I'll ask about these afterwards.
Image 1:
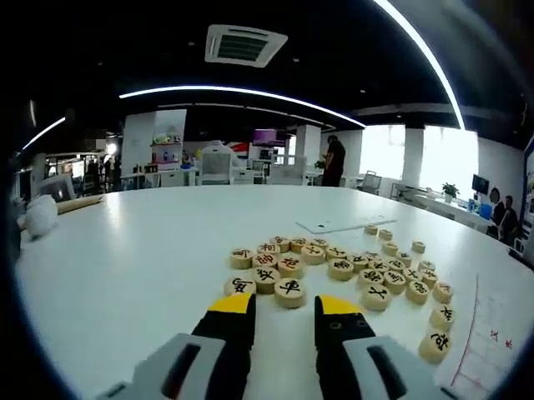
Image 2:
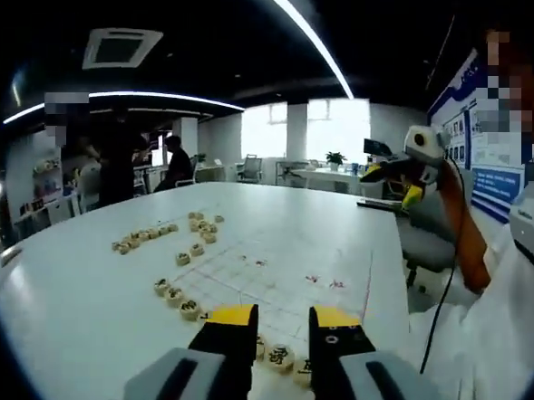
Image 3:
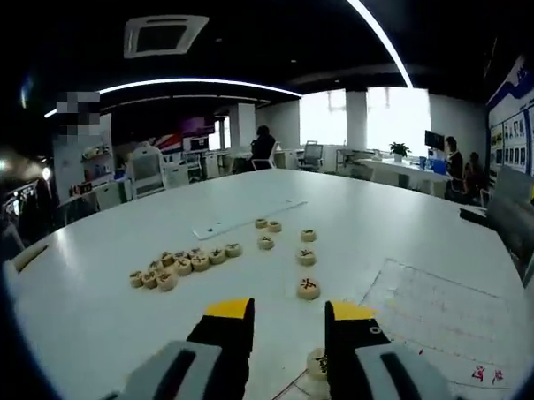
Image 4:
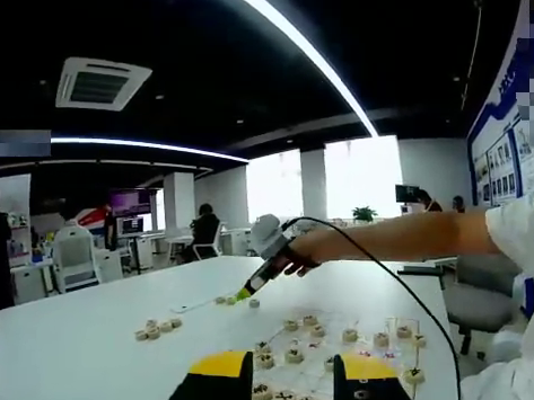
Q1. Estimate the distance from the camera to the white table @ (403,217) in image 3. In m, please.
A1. The camera is 0.36 m from the white table @ (403,217) in image 3.

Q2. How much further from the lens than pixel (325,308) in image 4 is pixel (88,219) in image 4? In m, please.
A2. I'd say 4.08 m.

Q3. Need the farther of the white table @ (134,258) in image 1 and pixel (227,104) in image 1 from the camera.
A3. Pixel (227,104) in image 1 is further away.

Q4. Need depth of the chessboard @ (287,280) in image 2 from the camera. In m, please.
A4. 0.25 m, roughly.

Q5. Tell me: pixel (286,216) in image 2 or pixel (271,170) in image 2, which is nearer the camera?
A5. The closer one is pixel (286,216) in image 2.

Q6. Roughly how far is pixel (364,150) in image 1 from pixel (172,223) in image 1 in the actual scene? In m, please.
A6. Around 6.17 m, point to point.

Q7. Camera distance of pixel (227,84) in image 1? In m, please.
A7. It's 3.02 m away.

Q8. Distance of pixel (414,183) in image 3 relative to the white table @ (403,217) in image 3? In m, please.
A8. Around 3.79 m, point to point.

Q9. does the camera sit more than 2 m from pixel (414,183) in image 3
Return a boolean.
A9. True

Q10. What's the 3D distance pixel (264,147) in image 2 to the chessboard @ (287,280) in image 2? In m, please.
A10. approx 5.66 m

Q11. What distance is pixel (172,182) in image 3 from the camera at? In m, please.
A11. 2.59 m.

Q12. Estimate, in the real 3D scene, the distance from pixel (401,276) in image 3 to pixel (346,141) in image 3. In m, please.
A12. 5.12 m

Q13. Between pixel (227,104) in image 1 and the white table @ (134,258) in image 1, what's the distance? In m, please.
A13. Roughly 5.54 m in a straight line.

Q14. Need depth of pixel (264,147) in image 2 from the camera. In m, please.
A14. I'd estimate 5.64 m.

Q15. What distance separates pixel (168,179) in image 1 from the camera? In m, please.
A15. Roughly 2.79 m from the viewpoint.

